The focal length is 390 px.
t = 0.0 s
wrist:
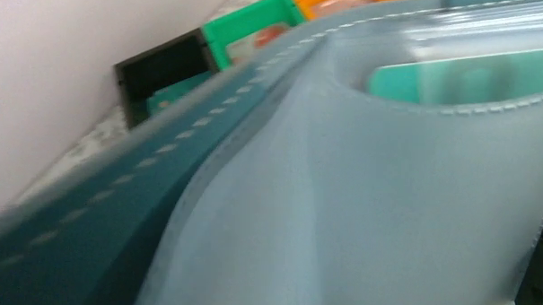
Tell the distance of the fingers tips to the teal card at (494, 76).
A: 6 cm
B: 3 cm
A
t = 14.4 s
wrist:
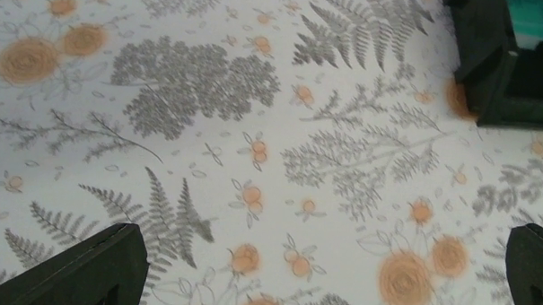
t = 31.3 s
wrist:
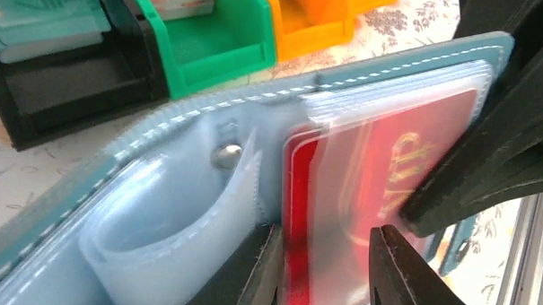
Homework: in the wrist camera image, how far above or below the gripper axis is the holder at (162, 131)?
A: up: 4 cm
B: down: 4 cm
A
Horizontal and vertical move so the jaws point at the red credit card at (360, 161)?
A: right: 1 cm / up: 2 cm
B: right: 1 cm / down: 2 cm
A
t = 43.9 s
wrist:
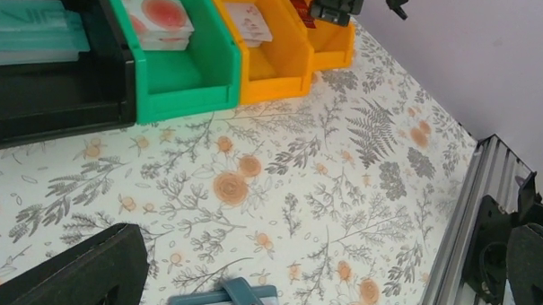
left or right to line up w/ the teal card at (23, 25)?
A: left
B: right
A
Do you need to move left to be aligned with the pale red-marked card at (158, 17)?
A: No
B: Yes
B
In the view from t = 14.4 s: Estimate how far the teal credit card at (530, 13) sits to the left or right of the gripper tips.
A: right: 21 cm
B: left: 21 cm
A
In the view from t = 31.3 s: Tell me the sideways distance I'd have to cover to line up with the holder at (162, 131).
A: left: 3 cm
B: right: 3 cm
A
